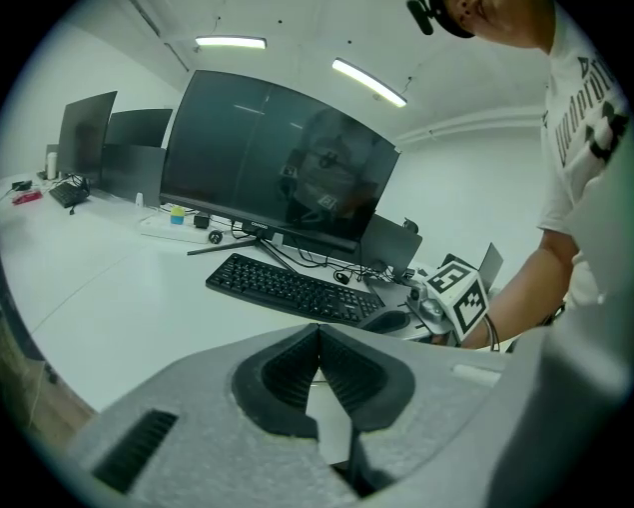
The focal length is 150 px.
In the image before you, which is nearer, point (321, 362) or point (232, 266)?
point (321, 362)

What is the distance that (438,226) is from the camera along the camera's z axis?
1921 mm

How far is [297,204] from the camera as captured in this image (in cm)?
38.9

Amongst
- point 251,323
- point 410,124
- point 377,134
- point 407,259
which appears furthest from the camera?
point 410,124

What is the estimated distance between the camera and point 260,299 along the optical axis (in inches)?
11.30

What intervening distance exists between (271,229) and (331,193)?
0.196 m

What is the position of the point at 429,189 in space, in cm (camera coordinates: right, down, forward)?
(193.4, -109.8, 210.6)

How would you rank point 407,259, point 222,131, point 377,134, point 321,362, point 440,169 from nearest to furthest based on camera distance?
point 321,362 → point 222,131 → point 377,134 → point 407,259 → point 440,169

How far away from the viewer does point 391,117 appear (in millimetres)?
2255

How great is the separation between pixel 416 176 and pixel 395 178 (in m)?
0.573

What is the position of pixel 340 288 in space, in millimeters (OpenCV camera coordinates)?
(69, 99, 424)

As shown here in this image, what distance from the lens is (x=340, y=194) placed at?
15.75 inches

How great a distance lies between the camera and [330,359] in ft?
0.291

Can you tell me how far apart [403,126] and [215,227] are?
388.9 centimetres

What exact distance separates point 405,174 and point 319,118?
127.83 inches

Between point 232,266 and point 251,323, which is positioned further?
point 232,266

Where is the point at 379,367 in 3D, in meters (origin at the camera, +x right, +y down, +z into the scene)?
(0.026, 0.047, 0.051)

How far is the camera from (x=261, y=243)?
19.13 inches

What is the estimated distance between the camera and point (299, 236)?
43.4cm

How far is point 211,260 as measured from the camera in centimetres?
34.3

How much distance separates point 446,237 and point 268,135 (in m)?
2.493

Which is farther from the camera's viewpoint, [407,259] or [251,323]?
[407,259]

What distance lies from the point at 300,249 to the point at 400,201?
2.938 metres
